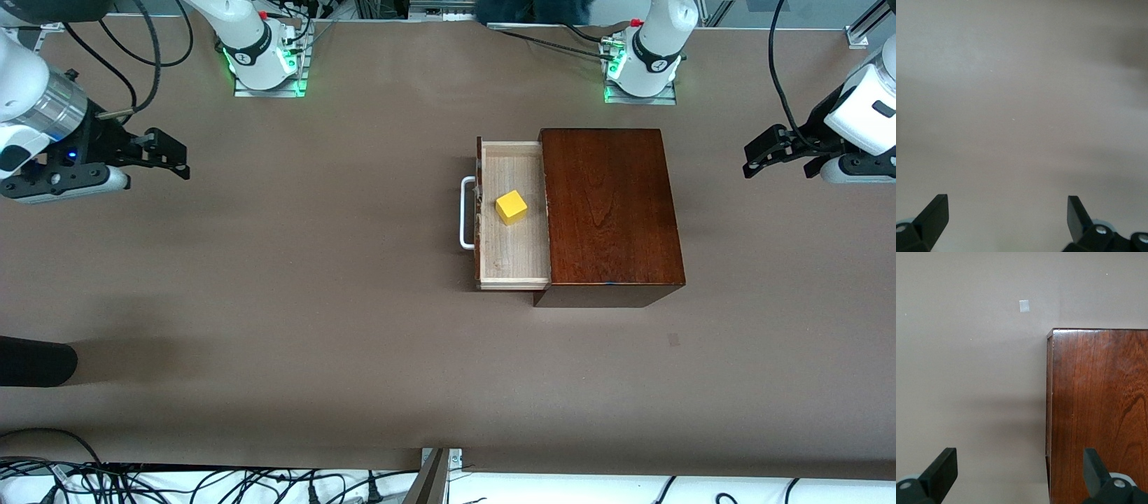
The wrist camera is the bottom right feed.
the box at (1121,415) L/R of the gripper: Right
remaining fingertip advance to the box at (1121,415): 215mm
